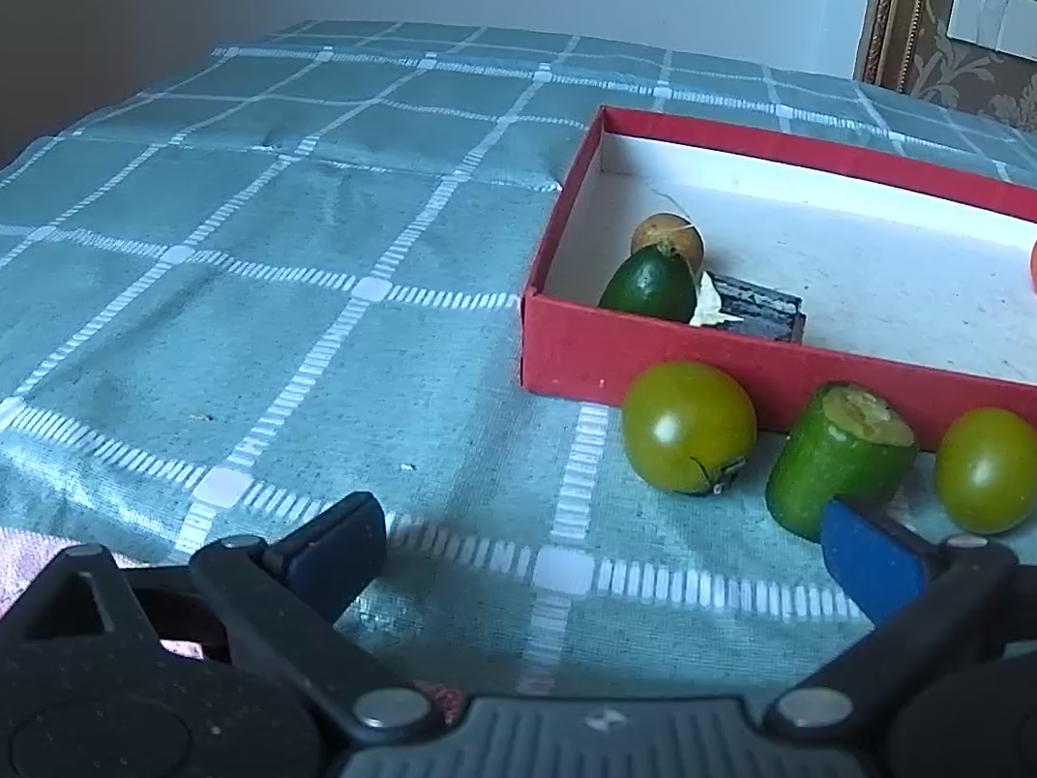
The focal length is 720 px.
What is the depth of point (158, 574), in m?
0.086
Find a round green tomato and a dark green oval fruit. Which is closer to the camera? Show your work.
Round green tomato: at (687, 422), depth: about 16.9 cm
Dark green oval fruit: at (655, 283), depth: about 20.7 cm
Compare the depths: 16.9 < 20.7
Closer to the camera: round green tomato
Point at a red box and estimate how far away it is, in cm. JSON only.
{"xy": [924, 238], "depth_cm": 33.2}
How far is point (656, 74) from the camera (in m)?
0.551
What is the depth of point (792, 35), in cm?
84.4
